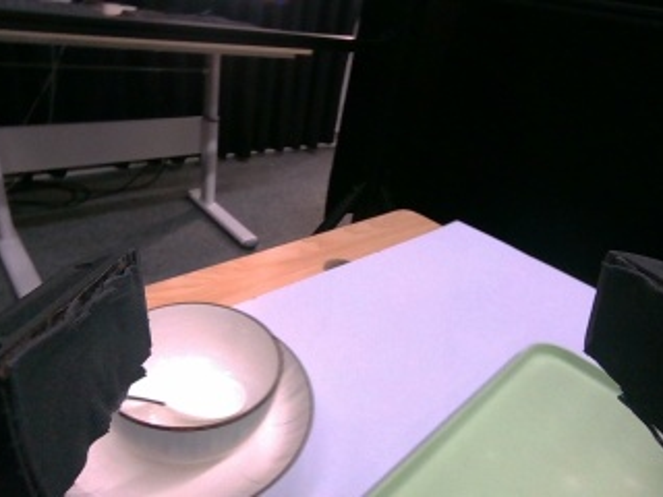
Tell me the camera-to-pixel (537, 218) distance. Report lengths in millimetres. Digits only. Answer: 1285
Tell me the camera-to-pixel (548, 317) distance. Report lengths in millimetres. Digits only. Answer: 529
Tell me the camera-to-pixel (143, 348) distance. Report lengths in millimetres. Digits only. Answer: 87
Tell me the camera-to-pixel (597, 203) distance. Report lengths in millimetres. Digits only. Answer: 1157
